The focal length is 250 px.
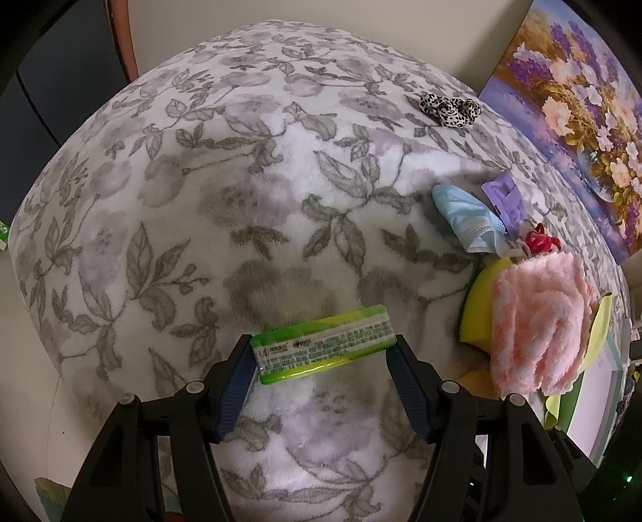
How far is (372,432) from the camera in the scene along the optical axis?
13.4cm

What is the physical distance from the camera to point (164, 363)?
0.425 ft

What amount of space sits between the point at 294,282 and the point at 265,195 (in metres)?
0.070

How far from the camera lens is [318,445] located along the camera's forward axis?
12.8 centimetres

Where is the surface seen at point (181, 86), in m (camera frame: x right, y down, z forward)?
(-0.182, -0.248, 0.213)

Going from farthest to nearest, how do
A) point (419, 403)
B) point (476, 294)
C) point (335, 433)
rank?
point (476, 294) → point (335, 433) → point (419, 403)

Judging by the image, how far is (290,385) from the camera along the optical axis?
13.8cm

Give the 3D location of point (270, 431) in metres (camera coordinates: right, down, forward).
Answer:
(-0.030, 0.095, 0.127)

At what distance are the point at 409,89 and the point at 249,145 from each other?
25.2cm

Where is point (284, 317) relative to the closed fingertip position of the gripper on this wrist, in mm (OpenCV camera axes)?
(-22, -9, 19)

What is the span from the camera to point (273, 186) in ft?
0.579

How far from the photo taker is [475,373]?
0.150 metres

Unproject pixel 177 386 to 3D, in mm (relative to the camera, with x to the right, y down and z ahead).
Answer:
(-91, 71, 127)

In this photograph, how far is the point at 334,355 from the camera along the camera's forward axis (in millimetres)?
100

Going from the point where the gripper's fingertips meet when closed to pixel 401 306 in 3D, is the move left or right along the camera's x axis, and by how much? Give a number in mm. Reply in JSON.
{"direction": "right", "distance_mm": 56}

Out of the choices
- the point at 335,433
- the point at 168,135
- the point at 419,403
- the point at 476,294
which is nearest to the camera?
the point at 419,403

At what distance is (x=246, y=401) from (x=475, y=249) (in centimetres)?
18.6

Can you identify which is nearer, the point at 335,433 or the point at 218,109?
the point at 335,433

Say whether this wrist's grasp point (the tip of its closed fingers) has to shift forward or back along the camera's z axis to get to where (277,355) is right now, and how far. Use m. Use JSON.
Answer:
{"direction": "back", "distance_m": 0.034}

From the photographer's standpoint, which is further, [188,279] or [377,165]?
[377,165]

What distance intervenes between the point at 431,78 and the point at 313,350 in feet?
1.510

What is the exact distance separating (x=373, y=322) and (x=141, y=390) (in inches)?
6.13

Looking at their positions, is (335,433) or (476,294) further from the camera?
(476,294)

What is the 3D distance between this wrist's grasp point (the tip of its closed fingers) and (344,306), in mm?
34

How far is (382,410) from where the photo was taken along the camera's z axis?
140 millimetres

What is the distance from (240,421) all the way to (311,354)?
77mm

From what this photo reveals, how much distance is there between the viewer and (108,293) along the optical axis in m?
0.135
